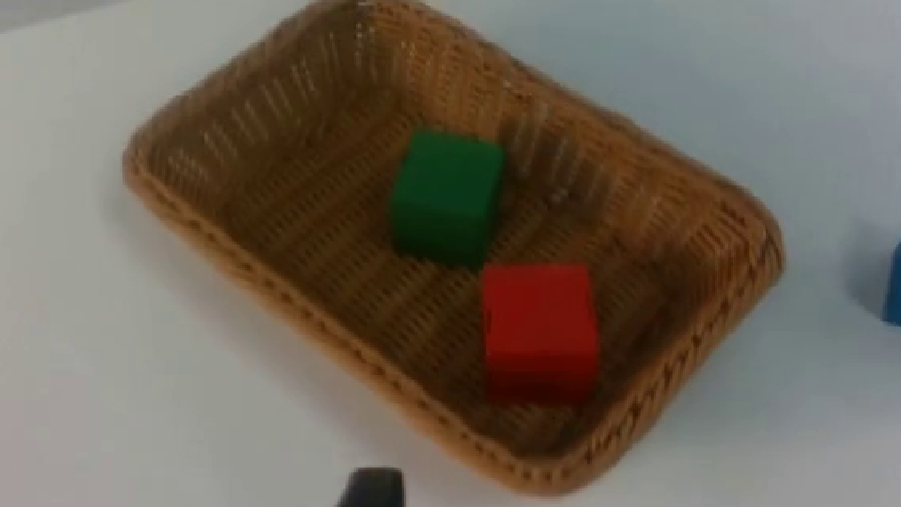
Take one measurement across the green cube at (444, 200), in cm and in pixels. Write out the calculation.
True size ≈ 6.7 cm
Edge pixels: (433, 260), (458, 134)
Size in pixels = √((458 − 433)² + (260 − 134)²) = 128 px
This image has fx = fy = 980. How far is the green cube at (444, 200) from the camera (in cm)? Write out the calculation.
Distance = focal length × true size ÷ size in pixels = 980 × 6.7 ÷ 128 = 51.3 cm
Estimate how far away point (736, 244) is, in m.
0.47
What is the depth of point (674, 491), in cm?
45.9
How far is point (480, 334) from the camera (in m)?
0.49
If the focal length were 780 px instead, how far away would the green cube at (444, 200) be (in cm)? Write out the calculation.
Distance = focal length × true size ÷ size in pixels = 780 × 6.7 ÷ 128 = 40.8 cm
